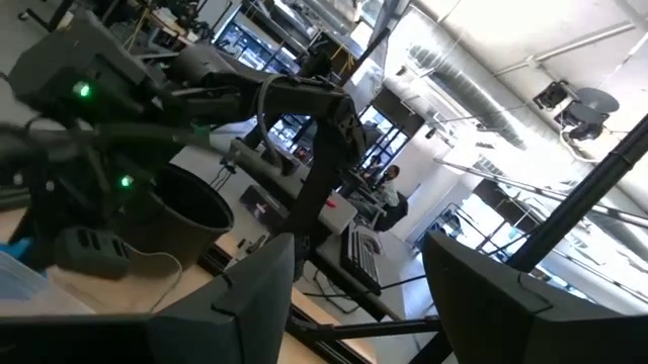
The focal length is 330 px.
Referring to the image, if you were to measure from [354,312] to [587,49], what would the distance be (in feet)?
10.695

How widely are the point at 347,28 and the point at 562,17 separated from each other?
2.759m

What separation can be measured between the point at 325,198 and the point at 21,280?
0.404 m

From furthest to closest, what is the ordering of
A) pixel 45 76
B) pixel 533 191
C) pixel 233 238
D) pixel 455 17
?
pixel 533 191
pixel 455 17
pixel 233 238
pixel 45 76

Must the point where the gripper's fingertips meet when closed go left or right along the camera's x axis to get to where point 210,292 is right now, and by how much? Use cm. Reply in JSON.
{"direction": "left", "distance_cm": 3.4}

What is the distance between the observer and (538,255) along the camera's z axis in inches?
24.50

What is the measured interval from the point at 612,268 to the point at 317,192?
5.282 metres

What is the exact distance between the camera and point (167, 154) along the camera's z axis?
0.991 ft

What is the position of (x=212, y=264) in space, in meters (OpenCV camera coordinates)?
(-0.225, 0.156, 0.643)

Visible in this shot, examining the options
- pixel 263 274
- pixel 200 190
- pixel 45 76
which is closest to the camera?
pixel 263 274

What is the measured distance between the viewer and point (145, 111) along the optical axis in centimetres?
26.9

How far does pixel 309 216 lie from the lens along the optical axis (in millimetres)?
598

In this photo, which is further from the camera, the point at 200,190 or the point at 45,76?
the point at 200,190

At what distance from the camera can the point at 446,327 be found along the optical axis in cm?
8.9

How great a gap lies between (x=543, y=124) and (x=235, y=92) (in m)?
4.608

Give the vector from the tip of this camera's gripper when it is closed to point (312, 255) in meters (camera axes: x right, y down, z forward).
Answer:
(-0.053, 0.191, 0.877)

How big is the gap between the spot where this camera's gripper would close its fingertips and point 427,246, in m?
0.023

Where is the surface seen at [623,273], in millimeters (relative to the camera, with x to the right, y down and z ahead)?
(3799, 1130, 4160)

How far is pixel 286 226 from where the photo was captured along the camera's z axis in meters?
0.623

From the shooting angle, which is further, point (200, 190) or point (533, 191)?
point (533, 191)

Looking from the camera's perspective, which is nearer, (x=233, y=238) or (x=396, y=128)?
(x=233, y=238)

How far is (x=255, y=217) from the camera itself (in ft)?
10.252

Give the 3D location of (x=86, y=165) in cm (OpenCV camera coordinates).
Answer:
(-19.8, -1.7, 26.7)

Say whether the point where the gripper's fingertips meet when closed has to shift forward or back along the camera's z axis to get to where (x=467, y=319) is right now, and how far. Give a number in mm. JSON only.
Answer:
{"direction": "back", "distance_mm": 31}

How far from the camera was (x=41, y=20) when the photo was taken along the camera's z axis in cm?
331.0

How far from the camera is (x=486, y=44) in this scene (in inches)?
148.13

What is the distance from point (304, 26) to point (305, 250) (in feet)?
15.883
